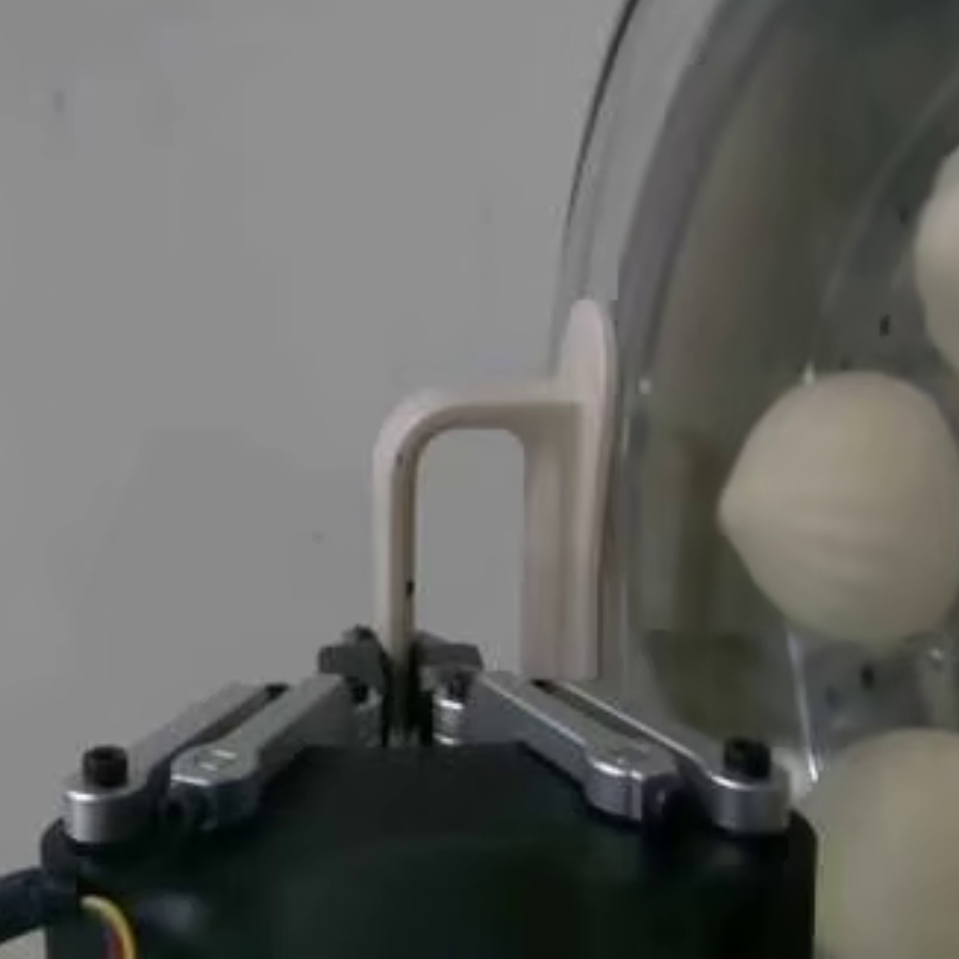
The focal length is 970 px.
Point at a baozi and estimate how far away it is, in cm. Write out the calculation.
Position in the image: (848, 501)
Opposite edges: (784, 396), (928, 625)
Size in the image = √((928 − 784)² + (625 − 396)²) = 271 px
Physical size ≈ 7.2 cm
Depth = focal length × physical size ÷ size in the image = 970 × 7.2 ÷ 271 = 25.8 cm
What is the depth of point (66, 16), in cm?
48.7
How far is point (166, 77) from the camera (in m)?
0.491
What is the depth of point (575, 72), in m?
0.492
